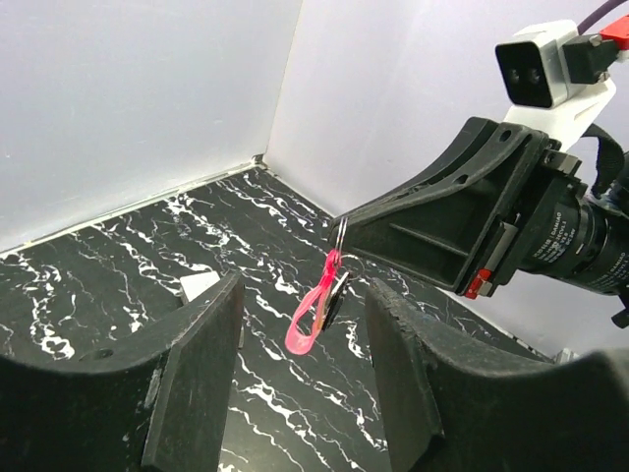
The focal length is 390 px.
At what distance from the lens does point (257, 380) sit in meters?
0.49

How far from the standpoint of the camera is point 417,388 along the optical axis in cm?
8.0

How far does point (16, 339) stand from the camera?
44.6cm

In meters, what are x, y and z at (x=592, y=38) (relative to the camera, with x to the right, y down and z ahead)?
(0.143, -0.100, 0.191)

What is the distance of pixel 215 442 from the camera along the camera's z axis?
0.352 feet

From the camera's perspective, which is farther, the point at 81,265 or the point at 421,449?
the point at 81,265

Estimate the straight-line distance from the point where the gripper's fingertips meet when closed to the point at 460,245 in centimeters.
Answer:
12.0

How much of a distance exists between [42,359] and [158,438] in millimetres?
474

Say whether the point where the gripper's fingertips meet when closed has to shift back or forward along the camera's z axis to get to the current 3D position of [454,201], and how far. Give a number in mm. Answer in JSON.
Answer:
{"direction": "forward", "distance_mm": 70}

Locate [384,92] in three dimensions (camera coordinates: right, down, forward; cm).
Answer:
(14.2, -26.7, 70.4)

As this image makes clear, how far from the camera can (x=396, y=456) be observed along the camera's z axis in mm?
99

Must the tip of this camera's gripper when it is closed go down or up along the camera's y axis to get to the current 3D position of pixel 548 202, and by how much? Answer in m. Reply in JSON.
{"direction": "up", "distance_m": 0.038}

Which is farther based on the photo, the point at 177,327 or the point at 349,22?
the point at 349,22

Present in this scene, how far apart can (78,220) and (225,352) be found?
60.8 centimetres

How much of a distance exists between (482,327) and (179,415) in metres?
0.70

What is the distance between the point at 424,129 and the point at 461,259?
1.697ft

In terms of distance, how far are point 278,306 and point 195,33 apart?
45.8 cm

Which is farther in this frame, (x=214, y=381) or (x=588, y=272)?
(x=588, y=272)

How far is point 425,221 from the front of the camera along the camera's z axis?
0.22 metres

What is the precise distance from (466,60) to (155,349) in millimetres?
670

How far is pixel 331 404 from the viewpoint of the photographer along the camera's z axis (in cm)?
49.0

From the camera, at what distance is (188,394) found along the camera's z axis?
0.269ft

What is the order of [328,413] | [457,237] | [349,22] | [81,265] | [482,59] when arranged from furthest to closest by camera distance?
1. [349,22]
2. [482,59]
3. [81,265]
4. [328,413]
5. [457,237]

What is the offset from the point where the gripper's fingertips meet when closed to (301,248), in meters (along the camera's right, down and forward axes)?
(-0.009, -0.001, 0.563)

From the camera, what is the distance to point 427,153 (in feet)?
2.28

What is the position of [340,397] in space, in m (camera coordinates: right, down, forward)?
(0.043, 0.207, 0.500)

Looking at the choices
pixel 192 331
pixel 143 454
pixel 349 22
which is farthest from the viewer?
pixel 349 22
